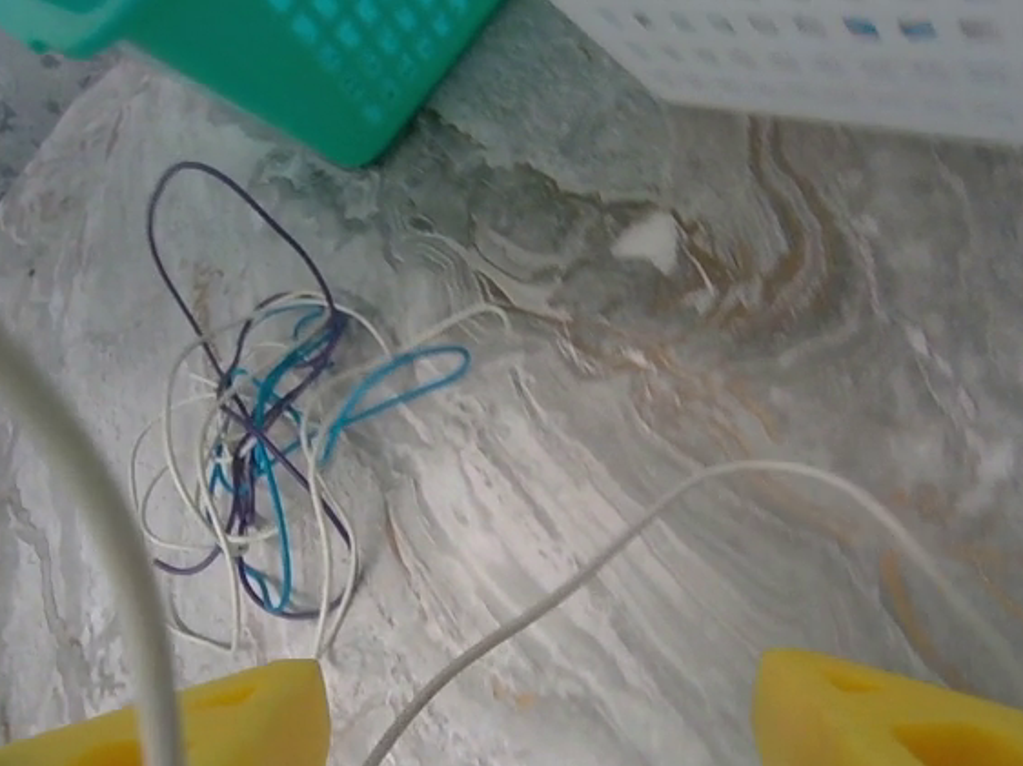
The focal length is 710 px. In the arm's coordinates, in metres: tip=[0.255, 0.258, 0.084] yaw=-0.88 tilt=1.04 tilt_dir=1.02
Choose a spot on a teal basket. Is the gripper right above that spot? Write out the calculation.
Teal basket: at (312, 55)
Where the gripper would land: (701, 731)
Offset right in the picture ~ -0.083 m
Offset up in the picture ~ 0.204 m
Picture right, in the arm's axes = (cos(yaw), sin(yaw)) = (cos(-0.88), sin(-0.88)) = (0.637, -0.771)
Picture up, in the arm's axes = (-sin(yaw), cos(yaw)) = (0.771, 0.637)
Move = offset right * picture right + offset up * picture up = -0.083 * (0.637, -0.771) + 0.204 * (0.771, 0.637) = (0.104, 0.194) m
Target = tip + move = (0.255, 0.258) + (0.104, 0.194) = (0.359, 0.452) m
Length of the move = sqrt(0.104**2 + 0.194**2) = 0.220 m
Lined up (within 0.02 m)? 0.220 >= 0.02, so no
